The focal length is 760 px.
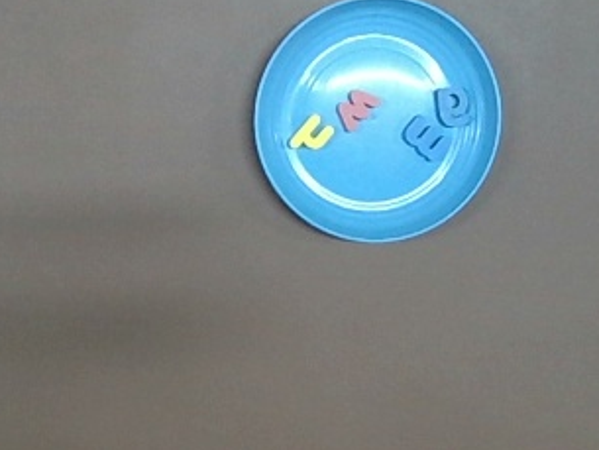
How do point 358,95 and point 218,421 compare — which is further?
point 218,421

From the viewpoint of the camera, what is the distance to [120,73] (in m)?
0.612

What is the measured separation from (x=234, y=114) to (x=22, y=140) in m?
0.178

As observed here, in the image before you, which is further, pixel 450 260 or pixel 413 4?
pixel 450 260

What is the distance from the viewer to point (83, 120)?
616mm

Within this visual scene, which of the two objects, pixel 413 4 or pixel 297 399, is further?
pixel 297 399

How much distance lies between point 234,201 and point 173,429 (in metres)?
0.208

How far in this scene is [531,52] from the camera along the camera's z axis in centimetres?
63.3

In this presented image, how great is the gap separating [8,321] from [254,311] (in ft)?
0.691

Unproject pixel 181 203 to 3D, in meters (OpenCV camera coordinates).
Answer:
(-0.099, -0.018, 0.632)

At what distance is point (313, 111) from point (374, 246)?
12.6cm

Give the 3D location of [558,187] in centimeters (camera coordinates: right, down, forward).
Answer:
(21.6, -3.2, 65.3)

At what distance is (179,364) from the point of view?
0.655 m

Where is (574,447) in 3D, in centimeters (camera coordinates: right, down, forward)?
(24.0, 19.5, 69.1)

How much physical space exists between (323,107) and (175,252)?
17.3cm

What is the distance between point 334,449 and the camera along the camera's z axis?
0.676 metres

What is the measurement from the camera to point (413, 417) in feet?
2.219

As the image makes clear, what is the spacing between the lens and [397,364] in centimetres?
66.8

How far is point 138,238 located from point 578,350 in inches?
15.37

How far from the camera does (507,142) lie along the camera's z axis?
0.643m

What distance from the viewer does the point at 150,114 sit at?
24.37 inches
